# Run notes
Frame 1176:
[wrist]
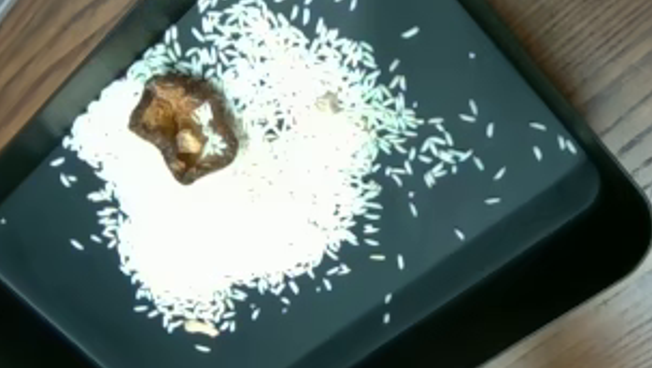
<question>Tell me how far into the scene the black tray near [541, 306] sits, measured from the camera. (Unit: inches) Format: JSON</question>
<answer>{"estimate_in": 10.7}</answer>
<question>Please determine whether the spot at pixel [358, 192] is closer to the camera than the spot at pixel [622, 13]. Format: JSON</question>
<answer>{"estimate": false}</answer>
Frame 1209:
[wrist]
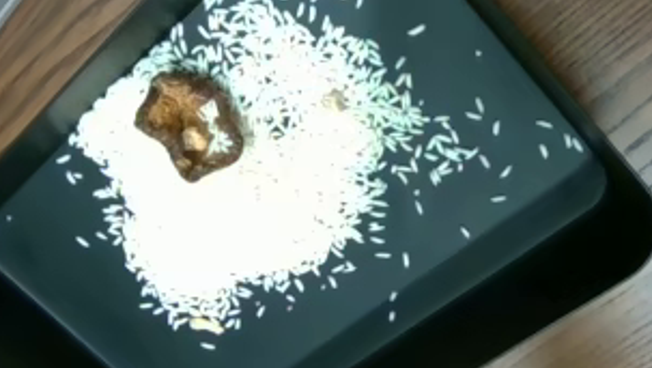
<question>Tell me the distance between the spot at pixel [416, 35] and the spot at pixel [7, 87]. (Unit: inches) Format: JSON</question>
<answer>{"estimate_in": 6.9}</answer>
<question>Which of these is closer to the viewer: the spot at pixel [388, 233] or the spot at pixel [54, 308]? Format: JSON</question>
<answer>{"estimate": "spot at pixel [388, 233]"}</answer>
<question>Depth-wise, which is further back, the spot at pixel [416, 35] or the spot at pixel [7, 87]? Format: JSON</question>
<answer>{"estimate": "spot at pixel [7, 87]"}</answer>
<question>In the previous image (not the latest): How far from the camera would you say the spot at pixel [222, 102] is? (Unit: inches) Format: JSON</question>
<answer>{"estimate_in": 11.2}</answer>
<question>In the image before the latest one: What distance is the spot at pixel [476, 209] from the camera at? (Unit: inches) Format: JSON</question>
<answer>{"estimate_in": 11.4}</answer>
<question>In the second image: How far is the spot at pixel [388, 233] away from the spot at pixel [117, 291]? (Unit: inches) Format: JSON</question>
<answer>{"estimate_in": 5.3}</answer>
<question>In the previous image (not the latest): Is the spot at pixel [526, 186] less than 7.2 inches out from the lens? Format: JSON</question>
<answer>{"estimate": false}</answer>
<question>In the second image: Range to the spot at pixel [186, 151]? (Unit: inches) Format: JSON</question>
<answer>{"estimate_in": 10.7}</answer>
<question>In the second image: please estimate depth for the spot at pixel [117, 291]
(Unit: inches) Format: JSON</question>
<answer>{"estimate_in": 13.2}</answer>
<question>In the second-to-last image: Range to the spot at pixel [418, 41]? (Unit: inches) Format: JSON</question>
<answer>{"estimate_in": 10.4}</answer>
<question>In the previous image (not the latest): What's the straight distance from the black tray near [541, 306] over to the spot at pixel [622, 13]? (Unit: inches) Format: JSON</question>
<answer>{"estimate_in": 4.5}</answer>
